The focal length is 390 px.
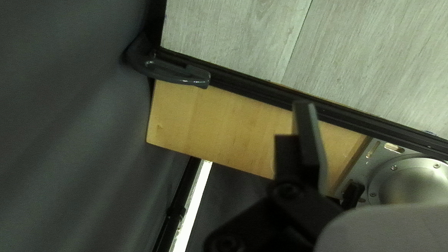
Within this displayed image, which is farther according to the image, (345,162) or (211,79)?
(345,162)

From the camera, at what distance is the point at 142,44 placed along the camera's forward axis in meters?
0.481

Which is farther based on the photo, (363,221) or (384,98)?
(384,98)

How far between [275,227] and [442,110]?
0.450 m

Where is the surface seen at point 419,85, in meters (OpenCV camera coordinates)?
(0.239, -0.049, 0.452)

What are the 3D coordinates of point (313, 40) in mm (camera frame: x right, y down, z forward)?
(106, -100, 447)

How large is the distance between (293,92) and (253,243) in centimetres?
40.4

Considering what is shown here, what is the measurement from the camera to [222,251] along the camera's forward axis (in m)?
0.096

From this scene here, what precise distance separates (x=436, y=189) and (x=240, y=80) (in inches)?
10.90

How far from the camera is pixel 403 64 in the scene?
0.441 meters

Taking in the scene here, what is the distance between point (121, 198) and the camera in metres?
0.519

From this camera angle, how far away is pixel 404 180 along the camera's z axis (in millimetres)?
486

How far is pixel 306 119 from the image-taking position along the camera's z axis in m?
0.128

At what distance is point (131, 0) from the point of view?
0.439 meters

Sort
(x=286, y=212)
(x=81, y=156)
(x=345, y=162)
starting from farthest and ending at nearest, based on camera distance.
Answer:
(x=345, y=162) > (x=81, y=156) > (x=286, y=212)

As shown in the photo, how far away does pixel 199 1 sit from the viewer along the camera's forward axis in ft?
1.469

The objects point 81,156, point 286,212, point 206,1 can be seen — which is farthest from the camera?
point 206,1

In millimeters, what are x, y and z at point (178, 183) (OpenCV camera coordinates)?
(-89, 113, 781)

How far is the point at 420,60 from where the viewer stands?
434 millimetres

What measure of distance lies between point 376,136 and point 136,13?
1.100 feet

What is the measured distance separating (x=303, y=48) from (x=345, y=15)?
2.40 inches

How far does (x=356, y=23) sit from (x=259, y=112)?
0.560 feet

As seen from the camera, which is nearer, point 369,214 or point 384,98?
point 369,214
